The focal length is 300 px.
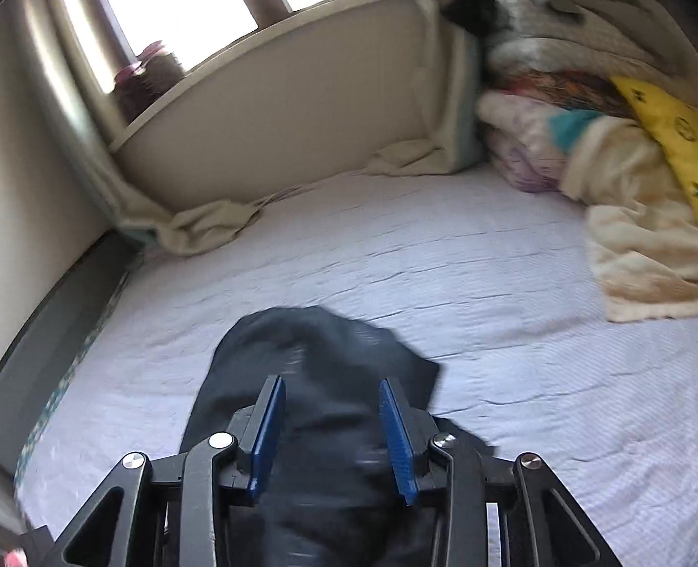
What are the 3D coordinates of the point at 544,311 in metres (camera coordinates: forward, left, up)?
(0.279, -0.215, -0.025)

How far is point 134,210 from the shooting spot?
0.850 metres

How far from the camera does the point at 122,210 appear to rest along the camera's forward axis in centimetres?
83.4

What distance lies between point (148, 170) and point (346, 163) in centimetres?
71.3

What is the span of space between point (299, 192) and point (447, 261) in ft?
1.981

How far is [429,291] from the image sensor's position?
370 millimetres

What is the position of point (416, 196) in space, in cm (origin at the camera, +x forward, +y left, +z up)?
(59.2, -13.9, 17.9)

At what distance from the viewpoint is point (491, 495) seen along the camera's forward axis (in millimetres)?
59

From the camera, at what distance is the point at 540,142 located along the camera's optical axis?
0.405m

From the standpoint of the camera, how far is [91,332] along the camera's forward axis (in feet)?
2.522

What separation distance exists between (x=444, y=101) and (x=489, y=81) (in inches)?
5.83

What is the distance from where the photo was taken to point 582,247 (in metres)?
0.318

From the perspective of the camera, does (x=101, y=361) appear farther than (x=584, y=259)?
Yes

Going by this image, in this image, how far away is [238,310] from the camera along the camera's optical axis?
0.506 m

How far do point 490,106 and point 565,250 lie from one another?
36.7cm

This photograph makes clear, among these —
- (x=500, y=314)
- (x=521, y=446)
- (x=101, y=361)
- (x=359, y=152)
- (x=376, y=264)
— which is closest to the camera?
(x=521, y=446)

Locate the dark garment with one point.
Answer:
(313, 355)

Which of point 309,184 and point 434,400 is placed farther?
point 309,184
